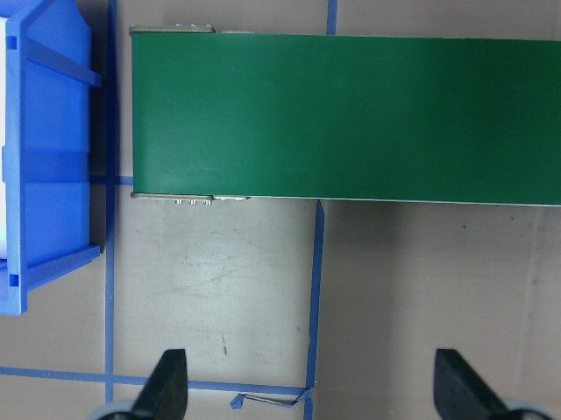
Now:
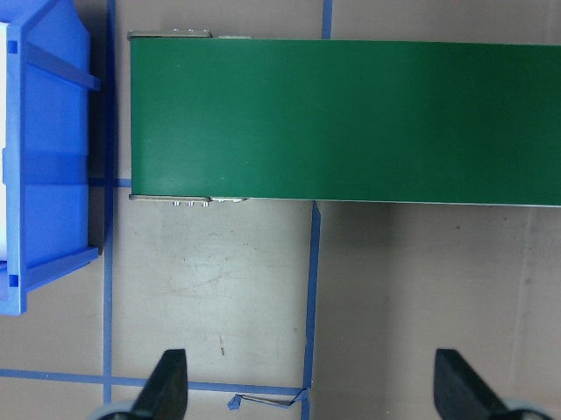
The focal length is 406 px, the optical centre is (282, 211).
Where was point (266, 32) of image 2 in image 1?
[270, 28]
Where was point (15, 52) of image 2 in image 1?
[14, 47]
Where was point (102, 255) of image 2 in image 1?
[103, 253]
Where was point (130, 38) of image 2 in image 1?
[131, 33]
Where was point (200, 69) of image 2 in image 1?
[202, 65]
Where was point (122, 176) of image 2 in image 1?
[123, 173]
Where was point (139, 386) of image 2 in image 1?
[141, 385]
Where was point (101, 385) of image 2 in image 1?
[103, 383]
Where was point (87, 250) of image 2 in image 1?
[88, 248]
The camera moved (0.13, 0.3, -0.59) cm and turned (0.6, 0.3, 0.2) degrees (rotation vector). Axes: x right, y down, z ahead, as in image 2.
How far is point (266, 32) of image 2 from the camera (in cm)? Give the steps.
Same point in image 1: (270, 28)
Lens distortion: small
Without the rotation = (270, 28) rotated by (-0.6, -0.3, -0.2) degrees = (267, 33)
Parallax in x = 267 - 266 = 1 px, too small to triangulate
Depth by eye ≈ 44.8 cm
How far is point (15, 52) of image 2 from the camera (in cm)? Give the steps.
Same point in image 1: (14, 47)
Lens distortion: small
Without the rotation = (14, 47) rotated by (-0.6, -0.3, -0.2) degrees = (11, 52)
Parallax in x = 11 - 15 = -4 px, too small to triangulate
Depth by eye ≈ 32.0 cm
